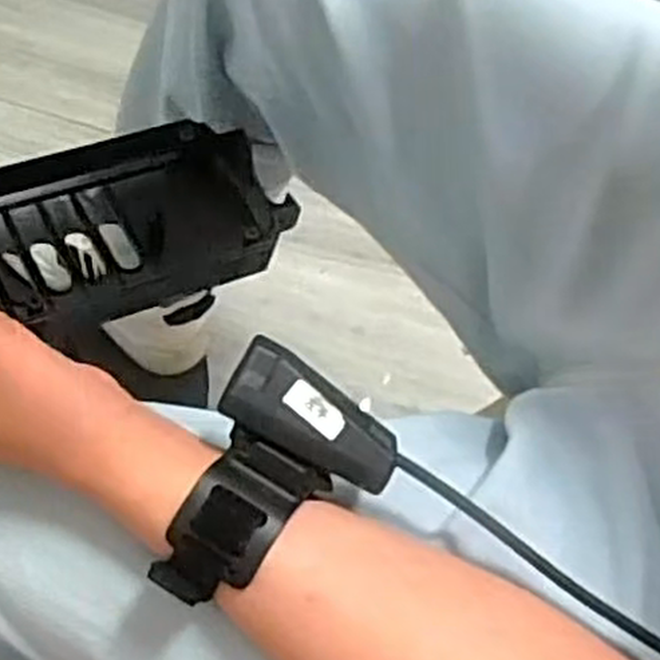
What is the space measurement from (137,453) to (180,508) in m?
0.026

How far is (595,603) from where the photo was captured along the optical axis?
364 mm

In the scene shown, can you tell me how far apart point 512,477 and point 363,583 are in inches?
3.97

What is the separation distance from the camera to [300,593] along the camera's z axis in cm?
33.6

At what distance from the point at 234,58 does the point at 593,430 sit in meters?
0.311

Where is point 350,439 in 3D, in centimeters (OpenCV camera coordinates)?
(0.6, 4.1, 35.8)

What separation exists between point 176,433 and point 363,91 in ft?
0.800

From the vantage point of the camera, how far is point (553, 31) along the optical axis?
51.0 centimetres

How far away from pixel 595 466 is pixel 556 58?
20.6cm

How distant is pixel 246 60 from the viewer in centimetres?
57.9

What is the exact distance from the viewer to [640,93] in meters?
0.502

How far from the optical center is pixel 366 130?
0.529 m

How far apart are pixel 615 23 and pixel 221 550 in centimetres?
34.3

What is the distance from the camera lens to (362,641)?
332 millimetres

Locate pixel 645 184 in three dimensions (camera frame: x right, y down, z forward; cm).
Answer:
(14.3, -6.8, 48.2)

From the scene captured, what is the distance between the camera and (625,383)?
437 mm

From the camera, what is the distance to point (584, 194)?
1.583ft

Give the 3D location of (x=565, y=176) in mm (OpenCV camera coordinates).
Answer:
(109, -73, 485)
